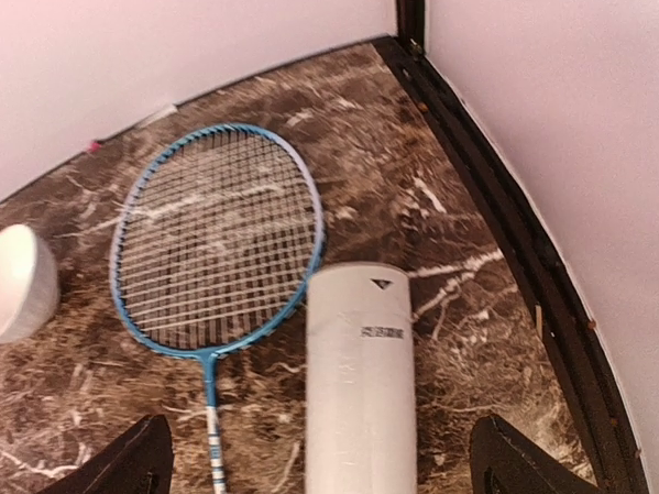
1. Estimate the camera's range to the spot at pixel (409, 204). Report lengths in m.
0.303 m
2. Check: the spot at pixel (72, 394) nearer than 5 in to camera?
no
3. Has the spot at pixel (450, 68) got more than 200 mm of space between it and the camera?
yes
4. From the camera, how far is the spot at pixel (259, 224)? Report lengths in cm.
31.6 cm
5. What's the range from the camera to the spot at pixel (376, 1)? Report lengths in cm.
39.4 cm
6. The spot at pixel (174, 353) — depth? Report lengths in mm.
268 mm
